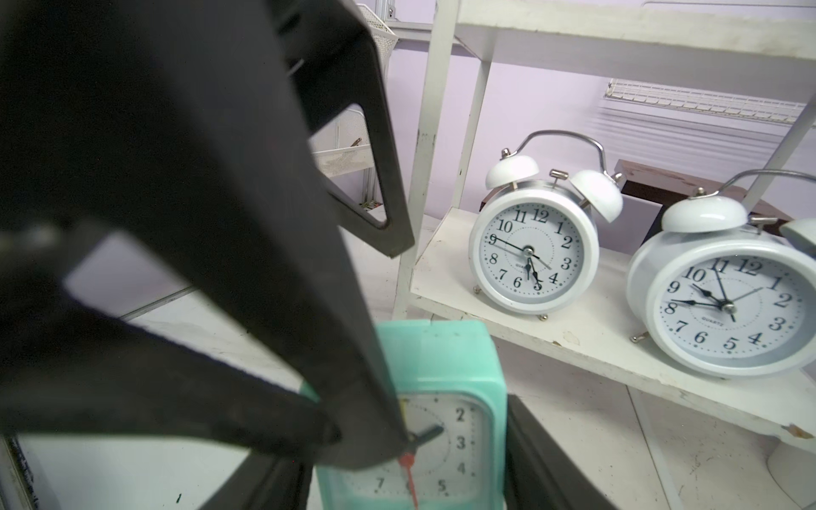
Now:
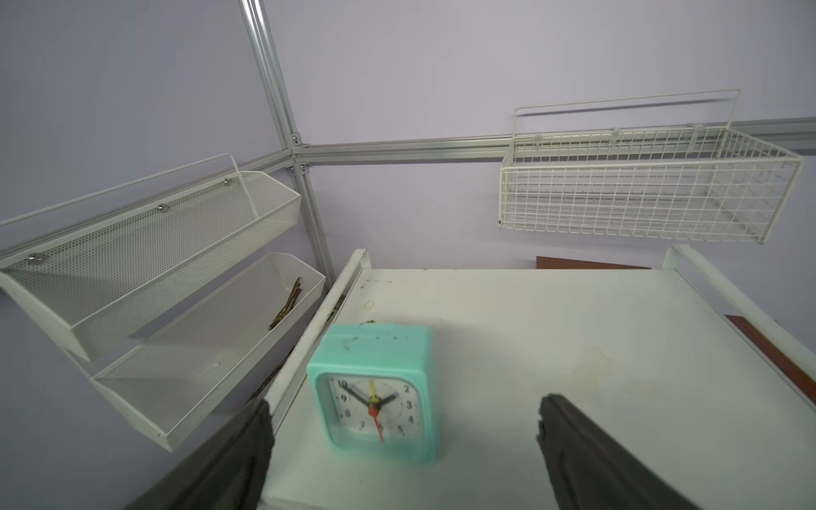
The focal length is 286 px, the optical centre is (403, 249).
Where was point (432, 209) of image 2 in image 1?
[508, 115]
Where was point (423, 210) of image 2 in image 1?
[498, 115]
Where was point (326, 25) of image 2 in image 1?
out of view
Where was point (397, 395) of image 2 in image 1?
moved
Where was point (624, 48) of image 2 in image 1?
out of view
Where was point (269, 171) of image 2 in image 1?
hidden
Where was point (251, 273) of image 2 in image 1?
hidden
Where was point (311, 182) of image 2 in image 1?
[390, 65]
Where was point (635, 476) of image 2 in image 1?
on the gripper
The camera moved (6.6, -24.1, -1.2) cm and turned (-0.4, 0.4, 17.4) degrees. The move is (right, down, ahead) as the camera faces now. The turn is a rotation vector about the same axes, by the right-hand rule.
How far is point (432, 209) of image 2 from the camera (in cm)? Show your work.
Match in image 1: (508, 115)
Lens distortion: small, but non-square pixels can throw off triangulation
Estimated depth ≈ 61.5 cm
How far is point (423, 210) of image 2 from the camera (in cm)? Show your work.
Match in image 1: (498, 115)
Lens distortion: small, but non-square pixels can throw off triangulation
Estimated depth ≈ 62.4 cm
